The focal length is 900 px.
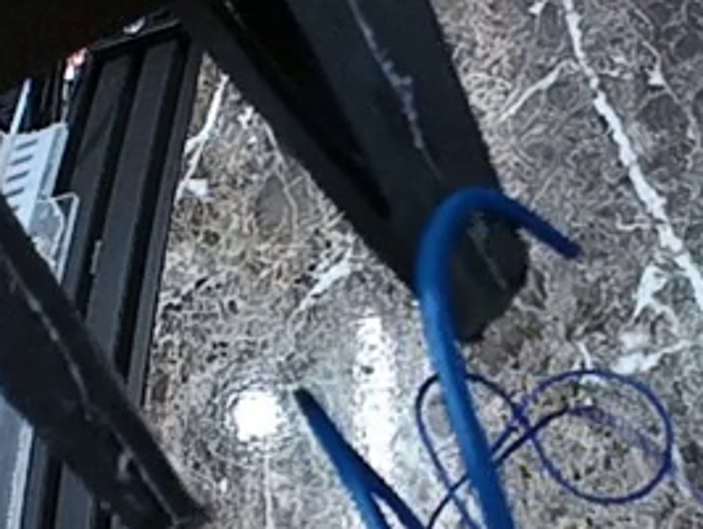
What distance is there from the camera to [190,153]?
1.389 feet

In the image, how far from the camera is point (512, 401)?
0.978 ft

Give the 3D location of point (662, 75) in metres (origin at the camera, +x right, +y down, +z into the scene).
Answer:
(0.123, -0.078, 0.343)

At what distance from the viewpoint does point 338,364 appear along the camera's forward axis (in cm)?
33.3

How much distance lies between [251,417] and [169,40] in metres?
0.24

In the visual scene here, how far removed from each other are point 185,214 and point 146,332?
5.8 centimetres

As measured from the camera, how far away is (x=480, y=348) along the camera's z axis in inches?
12.33

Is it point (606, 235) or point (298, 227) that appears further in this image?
point (298, 227)

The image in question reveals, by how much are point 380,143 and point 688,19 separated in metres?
0.32

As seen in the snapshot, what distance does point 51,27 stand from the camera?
0.13m

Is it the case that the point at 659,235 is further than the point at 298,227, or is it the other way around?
the point at 298,227

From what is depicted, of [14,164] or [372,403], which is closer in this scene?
[372,403]

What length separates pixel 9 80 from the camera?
13.1 centimetres

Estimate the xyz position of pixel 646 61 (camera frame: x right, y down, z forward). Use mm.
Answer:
(118, -84, 350)

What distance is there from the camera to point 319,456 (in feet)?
1.04

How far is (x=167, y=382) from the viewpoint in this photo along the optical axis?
0.36m

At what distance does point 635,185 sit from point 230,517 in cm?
19.3
